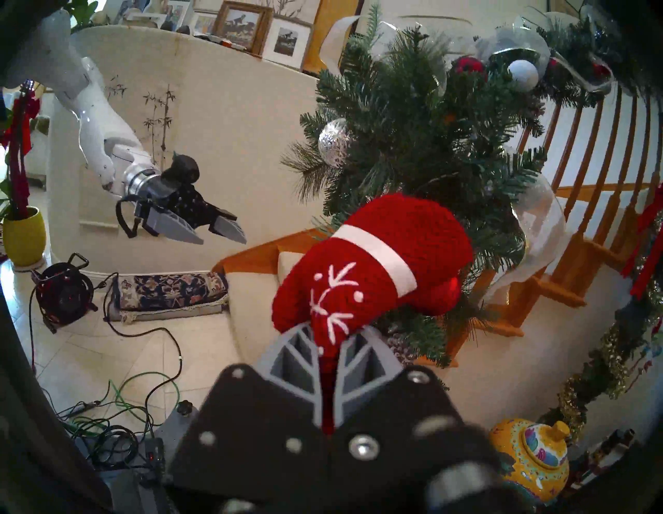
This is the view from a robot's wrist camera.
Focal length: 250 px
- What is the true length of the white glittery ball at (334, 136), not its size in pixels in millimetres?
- 69 mm
